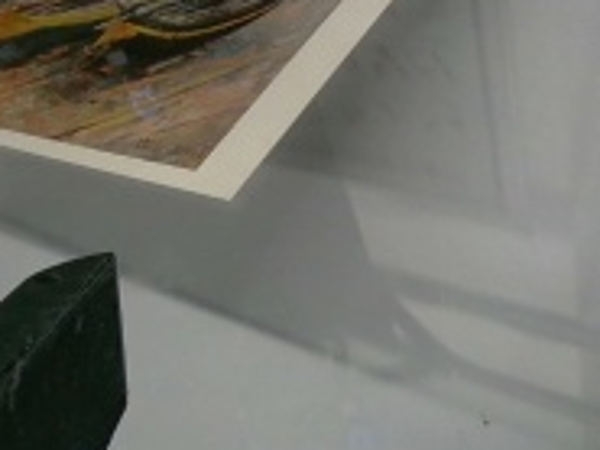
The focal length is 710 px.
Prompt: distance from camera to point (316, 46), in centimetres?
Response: 15.5 cm.

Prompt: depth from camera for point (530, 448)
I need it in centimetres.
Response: 13.1 cm.

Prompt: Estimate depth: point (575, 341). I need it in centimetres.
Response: 13.7 cm.

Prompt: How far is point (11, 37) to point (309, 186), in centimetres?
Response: 10.1 cm.

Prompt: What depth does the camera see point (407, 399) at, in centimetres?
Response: 14.7 cm.

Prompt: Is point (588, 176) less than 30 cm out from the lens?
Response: Yes.

